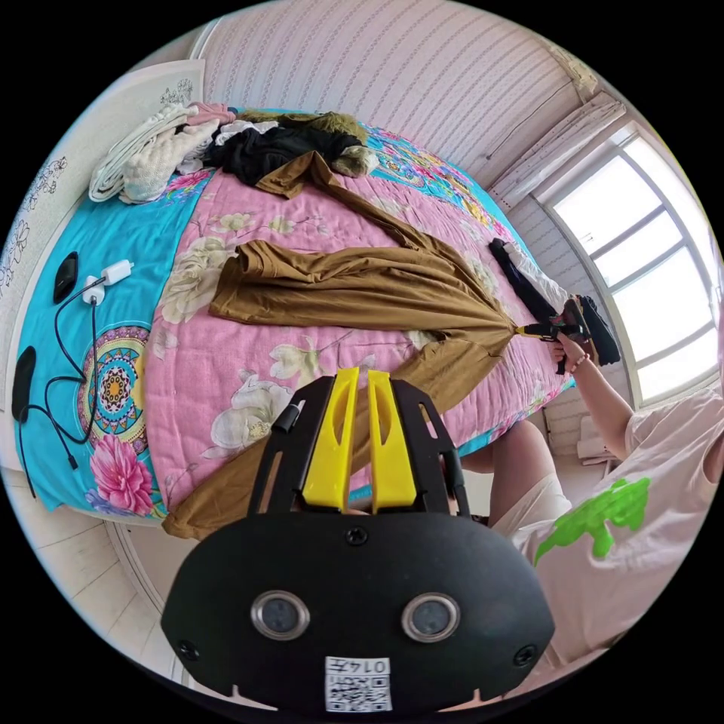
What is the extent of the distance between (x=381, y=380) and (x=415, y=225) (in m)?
0.581

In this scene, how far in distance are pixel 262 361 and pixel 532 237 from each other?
228.6 cm

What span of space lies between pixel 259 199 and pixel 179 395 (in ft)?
1.316

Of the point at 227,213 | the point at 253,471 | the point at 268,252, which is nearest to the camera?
the point at 253,471

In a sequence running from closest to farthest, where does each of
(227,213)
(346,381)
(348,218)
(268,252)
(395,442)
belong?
(395,442) < (346,381) < (268,252) < (227,213) < (348,218)

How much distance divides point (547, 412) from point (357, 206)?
6.725 feet

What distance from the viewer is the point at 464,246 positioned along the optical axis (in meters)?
0.588

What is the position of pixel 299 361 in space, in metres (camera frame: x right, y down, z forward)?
(-0.082, -0.008, 0.256)

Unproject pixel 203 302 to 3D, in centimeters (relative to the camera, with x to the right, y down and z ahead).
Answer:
(-21.4, -8.6, 22.4)

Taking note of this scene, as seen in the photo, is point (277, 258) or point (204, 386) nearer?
point (204, 386)

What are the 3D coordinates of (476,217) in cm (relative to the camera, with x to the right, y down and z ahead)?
(54.4, -73.6, 79.7)

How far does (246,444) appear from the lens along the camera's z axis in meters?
0.206

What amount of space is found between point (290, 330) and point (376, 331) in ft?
0.417

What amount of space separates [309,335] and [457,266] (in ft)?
1.510

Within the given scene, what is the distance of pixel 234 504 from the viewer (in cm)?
18.2

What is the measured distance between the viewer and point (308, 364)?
0.857 ft

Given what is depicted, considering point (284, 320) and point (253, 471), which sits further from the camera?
point (284, 320)

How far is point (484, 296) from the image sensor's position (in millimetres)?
500

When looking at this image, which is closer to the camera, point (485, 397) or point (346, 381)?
point (346, 381)

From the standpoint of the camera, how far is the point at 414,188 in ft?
1.983

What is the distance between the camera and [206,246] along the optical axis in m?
0.258

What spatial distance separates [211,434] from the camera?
192 millimetres

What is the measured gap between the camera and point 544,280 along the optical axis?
62.0cm
